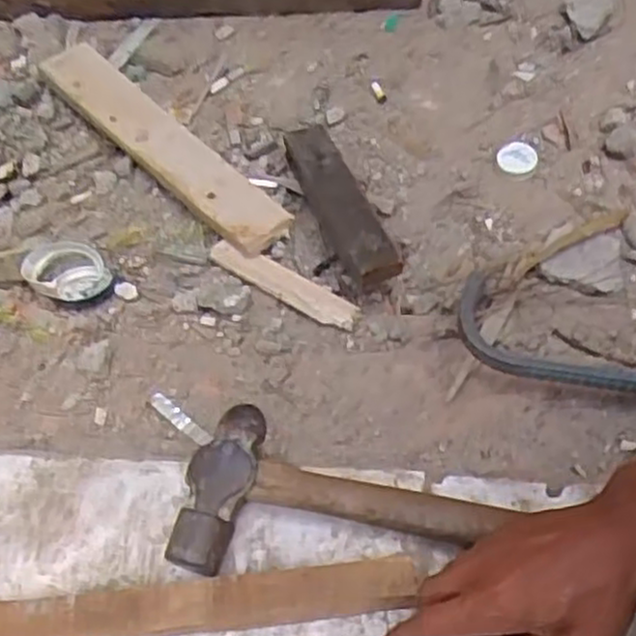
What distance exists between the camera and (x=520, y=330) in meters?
0.65

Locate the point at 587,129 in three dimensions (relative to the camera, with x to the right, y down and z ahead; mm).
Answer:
(269, -187, 768)

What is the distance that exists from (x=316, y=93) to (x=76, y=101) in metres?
0.25

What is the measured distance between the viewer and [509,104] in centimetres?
80.0

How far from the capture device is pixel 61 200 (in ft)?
2.66

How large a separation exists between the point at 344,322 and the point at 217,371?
117 millimetres

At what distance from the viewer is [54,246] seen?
2.418 ft

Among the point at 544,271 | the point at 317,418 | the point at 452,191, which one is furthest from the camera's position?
the point at 452,191

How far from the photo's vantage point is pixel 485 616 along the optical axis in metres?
0.39

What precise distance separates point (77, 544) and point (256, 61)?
56.6 cm

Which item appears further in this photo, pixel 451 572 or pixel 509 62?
pixel 509 62

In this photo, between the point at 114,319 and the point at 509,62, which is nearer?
the point at 114,319

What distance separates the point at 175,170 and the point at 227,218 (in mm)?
83

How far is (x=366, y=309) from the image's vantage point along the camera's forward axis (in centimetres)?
68.3

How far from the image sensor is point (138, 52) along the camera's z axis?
0.90 m

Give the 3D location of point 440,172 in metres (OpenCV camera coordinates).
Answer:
(0.122, -0.142, 0.769)

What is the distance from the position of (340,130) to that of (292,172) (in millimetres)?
77

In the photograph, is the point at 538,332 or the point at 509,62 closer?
the point at 538,332

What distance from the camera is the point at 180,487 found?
561 mm

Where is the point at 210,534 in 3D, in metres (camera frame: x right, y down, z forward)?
(-0.070, 0.142, 0.501)

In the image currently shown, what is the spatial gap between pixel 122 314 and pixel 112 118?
8.97 inches

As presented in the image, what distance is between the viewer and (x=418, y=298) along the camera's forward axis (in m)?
0.69

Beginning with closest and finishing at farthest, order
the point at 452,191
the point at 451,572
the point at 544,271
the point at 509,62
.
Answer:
the point at 451,572, the point at 544,271, the point at 452,191, the point at 509,62
